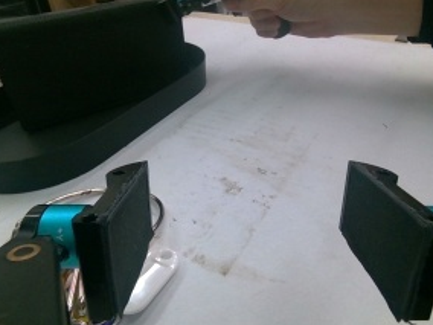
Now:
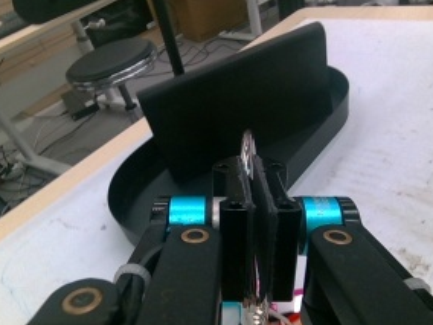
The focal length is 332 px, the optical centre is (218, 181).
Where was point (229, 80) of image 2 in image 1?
[84, 29]
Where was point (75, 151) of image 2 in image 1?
out of view
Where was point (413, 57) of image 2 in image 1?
[267, 50]
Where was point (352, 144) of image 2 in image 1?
[203, 106]
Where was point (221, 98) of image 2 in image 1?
[76, 47]
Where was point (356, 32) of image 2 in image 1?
[227, 30]
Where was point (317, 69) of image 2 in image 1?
[175, 37]
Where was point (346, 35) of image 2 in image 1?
[219, 31]
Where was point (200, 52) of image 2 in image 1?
hidden
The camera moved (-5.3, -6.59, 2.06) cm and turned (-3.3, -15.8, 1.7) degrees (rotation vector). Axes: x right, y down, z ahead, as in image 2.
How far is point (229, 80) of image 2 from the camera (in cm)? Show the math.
Same point in image 1: (84, 29)
Lens distortion: small
Corrected for the turn = (84, 29) rotated by (3.3, 15.8, -1.7) degrees = (176, 19)
Parallax in y = 19 - 80 = -61 px
Pixels from centre = 19 - 181 = -162 px
Depth = (focal length · move down - pixels from centre · move ahead) / parallax = (332 · (-6.59) - (-162) · 2.06) / (-61) = (-2187.88 - (-333.72)) / (-61) = -1854.16 / (-61) = 30.4 cm
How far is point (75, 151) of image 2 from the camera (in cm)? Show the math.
Same point in image 1: out of view, so can't triangulate
Estimated depth ≈ 179.6 cm
